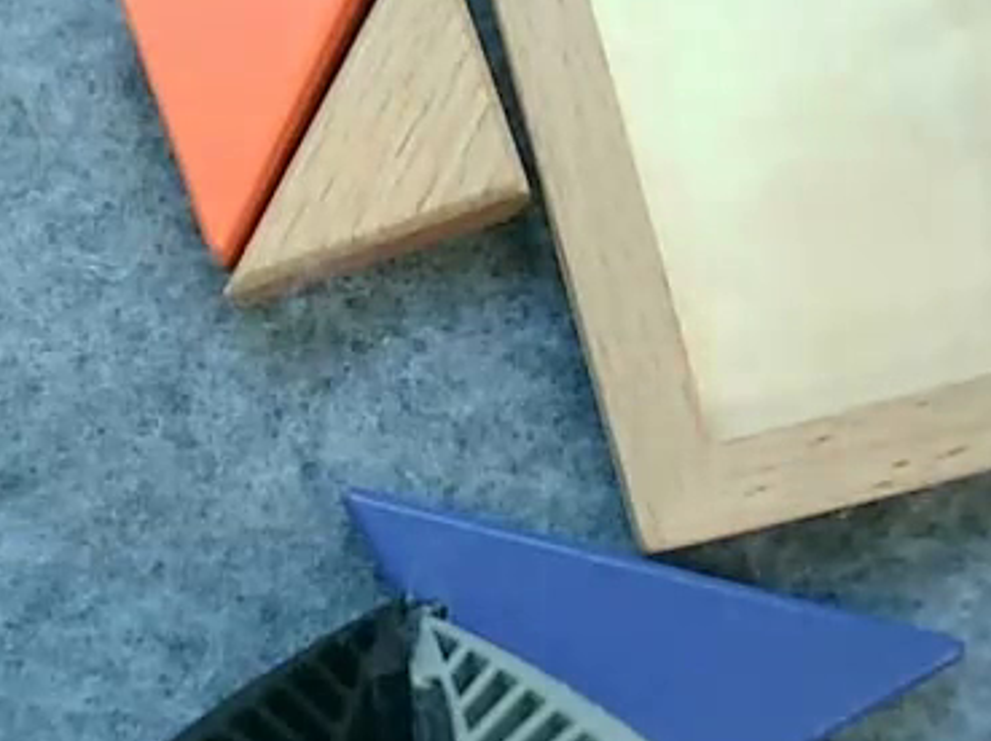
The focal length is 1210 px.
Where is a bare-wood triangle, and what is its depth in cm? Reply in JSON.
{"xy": [393, 149], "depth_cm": 12.7}
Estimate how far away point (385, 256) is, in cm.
13.1
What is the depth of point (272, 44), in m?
0.13
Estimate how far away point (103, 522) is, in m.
0.13
